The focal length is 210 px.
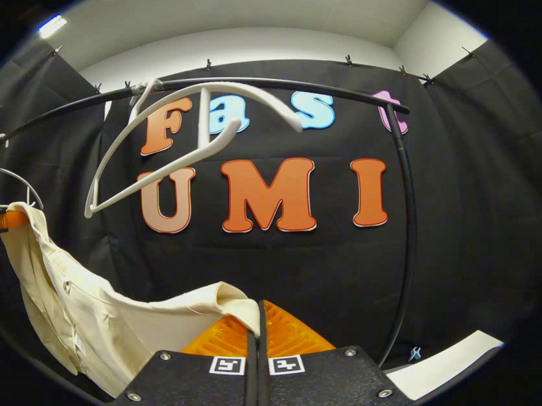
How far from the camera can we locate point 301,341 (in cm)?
8.2

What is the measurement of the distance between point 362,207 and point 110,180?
1.309m

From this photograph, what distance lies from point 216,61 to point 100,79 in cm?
125.1

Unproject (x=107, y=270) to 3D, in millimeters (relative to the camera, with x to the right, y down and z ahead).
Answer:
(-833, 402, 770)

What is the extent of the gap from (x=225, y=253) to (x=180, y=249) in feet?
0.773

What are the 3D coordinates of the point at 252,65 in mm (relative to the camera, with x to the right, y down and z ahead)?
(-83, -914, 964)

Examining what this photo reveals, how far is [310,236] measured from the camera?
84.1 cm

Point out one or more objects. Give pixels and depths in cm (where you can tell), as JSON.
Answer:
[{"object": "rail", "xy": [288, 86], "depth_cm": 27.6}, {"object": "bare hanger", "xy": [185, 140]}, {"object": "black upright post", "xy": [412, 237], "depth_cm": 28.0}, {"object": "cream shirt", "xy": [93, 302]}]

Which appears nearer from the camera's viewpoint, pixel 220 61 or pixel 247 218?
pixel 247 218

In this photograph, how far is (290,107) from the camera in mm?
890

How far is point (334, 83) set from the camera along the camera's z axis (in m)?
0.912

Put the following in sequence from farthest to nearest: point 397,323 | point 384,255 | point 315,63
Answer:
1. point 315,63
2. point 384,255
3. point 397,323

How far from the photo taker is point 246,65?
96.6 cm

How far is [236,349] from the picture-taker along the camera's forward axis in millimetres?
77

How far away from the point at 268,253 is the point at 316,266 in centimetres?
21.7

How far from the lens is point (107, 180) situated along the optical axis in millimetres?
913

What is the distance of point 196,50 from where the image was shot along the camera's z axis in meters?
1.078

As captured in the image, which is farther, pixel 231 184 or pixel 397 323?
pixel 231 184
